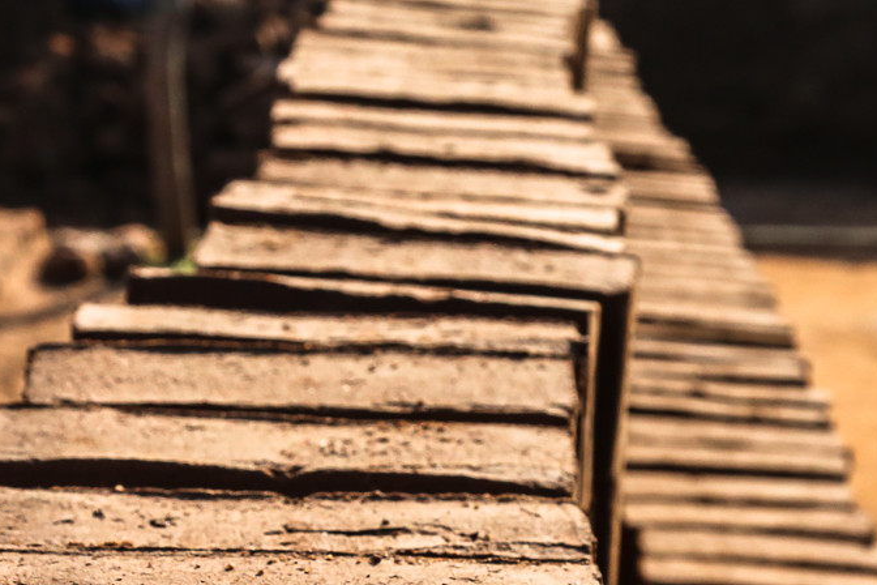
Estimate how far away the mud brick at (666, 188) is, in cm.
476.6
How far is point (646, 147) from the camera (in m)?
4.949
